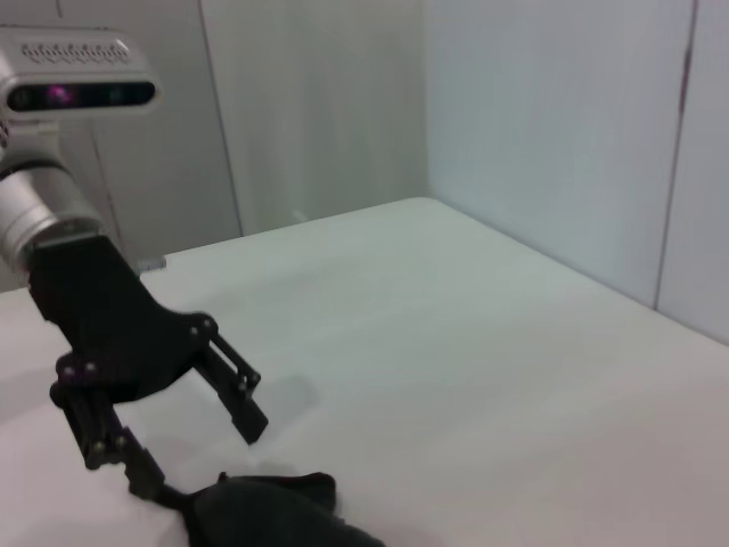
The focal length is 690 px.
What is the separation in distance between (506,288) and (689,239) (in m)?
0.168

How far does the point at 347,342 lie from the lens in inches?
23.27

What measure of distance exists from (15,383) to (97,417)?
0.269 m

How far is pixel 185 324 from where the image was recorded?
37.5 cm

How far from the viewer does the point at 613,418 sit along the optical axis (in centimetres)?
48.5

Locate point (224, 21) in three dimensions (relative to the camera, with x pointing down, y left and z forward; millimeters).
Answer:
(-674, 389, 1841)

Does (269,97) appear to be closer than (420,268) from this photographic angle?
No

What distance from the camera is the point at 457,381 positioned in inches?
21.02

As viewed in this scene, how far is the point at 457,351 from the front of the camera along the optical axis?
0.572 m

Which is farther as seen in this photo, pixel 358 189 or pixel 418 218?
pixel 358 189

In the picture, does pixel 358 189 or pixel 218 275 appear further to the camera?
pixel 358 189

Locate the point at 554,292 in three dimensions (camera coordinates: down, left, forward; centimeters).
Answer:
(1.6, -17.2, 65.3)

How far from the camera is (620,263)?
636 mm

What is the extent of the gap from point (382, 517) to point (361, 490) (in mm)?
26

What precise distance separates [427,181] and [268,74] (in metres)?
0.901

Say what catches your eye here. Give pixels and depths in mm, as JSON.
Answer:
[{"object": "rag", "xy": [261, 511], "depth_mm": 384}]

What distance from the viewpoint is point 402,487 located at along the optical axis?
1.428 ft

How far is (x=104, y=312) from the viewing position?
1.177ft
